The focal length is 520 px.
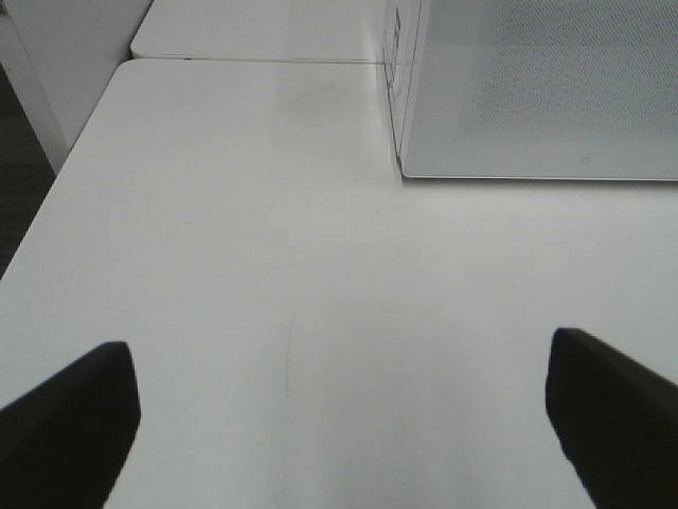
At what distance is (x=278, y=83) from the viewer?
65.6cm

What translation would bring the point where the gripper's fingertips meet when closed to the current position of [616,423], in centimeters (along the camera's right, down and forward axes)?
(5.0, 0.3, -2.6)

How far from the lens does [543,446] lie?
357mm

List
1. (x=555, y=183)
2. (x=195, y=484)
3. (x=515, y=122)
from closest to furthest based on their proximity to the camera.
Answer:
(x=195, y=484)
(x=515, y=122)
(x=555, y=183)

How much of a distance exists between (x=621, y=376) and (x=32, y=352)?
41.6cm

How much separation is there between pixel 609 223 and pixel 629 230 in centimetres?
1.8

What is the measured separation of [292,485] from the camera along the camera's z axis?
33.6cm

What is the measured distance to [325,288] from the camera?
0.44m

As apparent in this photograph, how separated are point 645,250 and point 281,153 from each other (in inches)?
14.38

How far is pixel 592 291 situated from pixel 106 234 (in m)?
0.43

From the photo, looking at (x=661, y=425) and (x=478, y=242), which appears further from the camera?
(x=478, y=242)

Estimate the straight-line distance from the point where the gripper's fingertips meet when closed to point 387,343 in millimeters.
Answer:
296

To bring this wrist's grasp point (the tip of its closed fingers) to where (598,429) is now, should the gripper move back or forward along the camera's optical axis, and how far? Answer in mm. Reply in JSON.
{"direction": "back", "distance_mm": 20}

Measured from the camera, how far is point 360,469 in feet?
1.13

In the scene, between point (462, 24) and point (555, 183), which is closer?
point (462, 24)

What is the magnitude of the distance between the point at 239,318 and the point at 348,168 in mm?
209

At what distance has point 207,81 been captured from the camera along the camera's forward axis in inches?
25.85

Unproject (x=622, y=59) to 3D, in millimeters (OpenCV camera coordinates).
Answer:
(232, -139, 429)

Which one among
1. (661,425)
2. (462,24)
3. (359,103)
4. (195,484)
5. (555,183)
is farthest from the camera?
(359,103)

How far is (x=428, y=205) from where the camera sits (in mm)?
514

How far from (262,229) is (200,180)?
95mm

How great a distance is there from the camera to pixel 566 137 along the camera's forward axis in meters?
0.49

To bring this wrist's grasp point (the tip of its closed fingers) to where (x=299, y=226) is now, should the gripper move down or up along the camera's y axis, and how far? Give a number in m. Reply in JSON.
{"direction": "up", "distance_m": 0.036}

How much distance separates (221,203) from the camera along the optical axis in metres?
0.51

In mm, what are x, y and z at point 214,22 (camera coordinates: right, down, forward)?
(-176, -300, 757)

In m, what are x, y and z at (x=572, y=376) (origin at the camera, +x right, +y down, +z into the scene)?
(0.049, 0.030, 0.109)
